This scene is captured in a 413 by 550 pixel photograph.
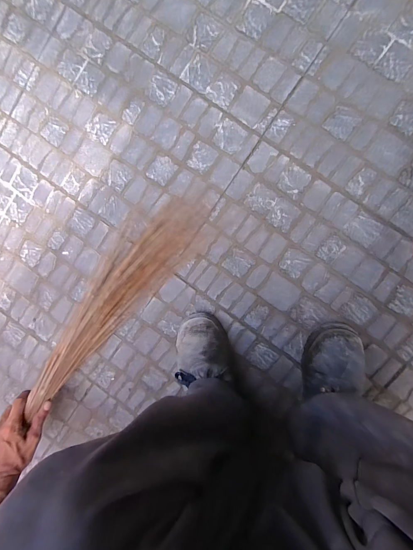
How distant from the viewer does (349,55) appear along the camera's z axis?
0.439m

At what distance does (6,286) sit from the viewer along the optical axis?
621 millimetres

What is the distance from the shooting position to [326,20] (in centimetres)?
43.4

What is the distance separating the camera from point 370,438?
1.042ft

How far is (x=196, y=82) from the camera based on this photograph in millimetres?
486

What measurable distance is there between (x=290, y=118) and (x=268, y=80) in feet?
0.251

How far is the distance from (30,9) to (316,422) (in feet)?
2.895

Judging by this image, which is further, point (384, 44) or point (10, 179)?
point (10, 179)

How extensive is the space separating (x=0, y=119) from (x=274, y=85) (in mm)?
549

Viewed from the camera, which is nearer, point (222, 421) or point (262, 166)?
point (222, 421)

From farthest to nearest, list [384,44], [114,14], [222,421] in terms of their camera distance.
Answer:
[114,14] > [384,44] > [222,421]

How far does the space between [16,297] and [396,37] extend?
86.4 cm

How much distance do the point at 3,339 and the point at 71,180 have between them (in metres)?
0.392

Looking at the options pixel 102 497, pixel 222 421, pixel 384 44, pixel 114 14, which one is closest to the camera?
pixel 102 497

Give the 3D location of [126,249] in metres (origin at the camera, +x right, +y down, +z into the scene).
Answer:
(-0.158, -0.050, 0.547)

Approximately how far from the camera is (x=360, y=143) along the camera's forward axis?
17.98 inches

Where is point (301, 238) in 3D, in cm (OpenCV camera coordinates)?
(17.3, -6.7, 50.0)

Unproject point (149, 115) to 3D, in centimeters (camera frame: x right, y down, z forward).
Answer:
(-10.7, -30.1, 51.1)

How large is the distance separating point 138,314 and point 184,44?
514 millimetres

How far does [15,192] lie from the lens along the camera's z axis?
585 mm

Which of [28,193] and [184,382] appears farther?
[28,193]

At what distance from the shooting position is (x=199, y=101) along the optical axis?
49.1cm

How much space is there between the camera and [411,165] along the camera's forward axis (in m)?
0.448
